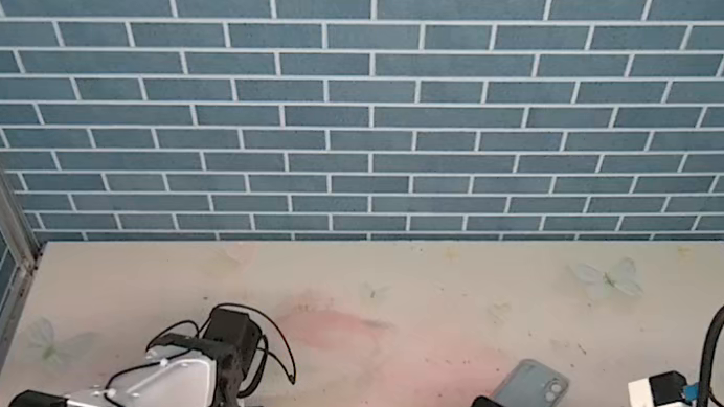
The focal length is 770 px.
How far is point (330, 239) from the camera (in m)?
1.26
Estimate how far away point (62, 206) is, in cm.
122.0
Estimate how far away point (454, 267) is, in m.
1.23
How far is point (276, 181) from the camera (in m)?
1.17
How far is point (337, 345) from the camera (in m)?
1.11
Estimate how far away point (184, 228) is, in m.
1.25
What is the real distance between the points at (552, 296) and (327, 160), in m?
0.40
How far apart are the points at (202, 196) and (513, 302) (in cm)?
50.4
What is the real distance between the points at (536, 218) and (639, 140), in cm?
19.7
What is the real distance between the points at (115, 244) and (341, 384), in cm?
46.3
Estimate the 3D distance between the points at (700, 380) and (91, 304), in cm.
86.2
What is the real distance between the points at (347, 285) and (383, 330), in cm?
10.4
